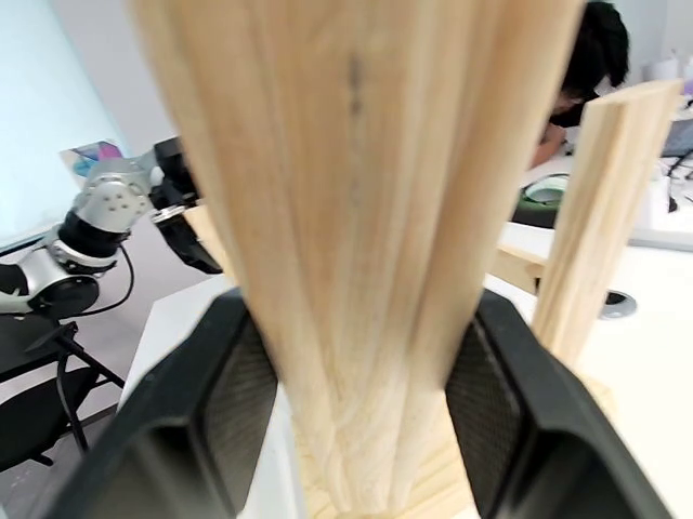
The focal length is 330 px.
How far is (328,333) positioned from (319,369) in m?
0.012

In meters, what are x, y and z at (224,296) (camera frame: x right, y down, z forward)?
(-0.028, 0.005, 0.073)

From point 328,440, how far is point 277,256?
6.6cm

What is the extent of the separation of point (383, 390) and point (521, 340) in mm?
33

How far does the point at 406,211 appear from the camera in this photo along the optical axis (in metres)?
0.052

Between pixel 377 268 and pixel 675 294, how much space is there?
44.9cm

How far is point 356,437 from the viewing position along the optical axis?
0.308 ft

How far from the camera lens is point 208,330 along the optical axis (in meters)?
0.063

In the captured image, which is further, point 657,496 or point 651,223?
point 651,223

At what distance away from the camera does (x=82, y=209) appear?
362 mm

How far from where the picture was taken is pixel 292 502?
0.876ft

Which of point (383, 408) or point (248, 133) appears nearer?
point (248, 133)

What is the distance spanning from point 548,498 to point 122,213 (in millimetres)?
438

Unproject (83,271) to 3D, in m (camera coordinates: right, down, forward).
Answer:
(-0.331, -0.004, 0.407)

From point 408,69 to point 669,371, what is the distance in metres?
0.363

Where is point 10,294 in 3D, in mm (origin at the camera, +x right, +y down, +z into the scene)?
(-407, 23, 388)

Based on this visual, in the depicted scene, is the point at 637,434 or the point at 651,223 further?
the point at 651,223

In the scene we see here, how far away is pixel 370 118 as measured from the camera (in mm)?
44

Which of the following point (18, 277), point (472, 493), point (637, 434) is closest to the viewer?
point (472, 493)

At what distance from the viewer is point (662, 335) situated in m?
0.306

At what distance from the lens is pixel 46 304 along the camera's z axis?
40.3cm

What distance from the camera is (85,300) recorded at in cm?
42.7

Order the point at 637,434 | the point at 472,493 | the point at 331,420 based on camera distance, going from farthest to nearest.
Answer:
the point at 637,434
the point at 331,420
the point at 472,493
